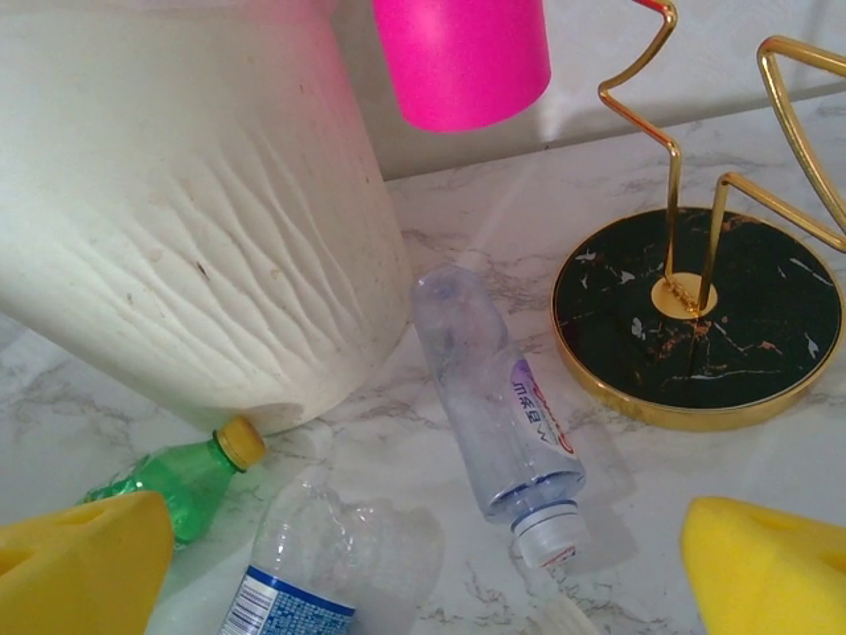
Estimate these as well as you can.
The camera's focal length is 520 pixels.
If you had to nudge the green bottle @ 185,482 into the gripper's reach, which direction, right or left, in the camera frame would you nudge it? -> right
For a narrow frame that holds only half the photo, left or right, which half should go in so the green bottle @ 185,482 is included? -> left
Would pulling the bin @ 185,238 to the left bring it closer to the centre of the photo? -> no
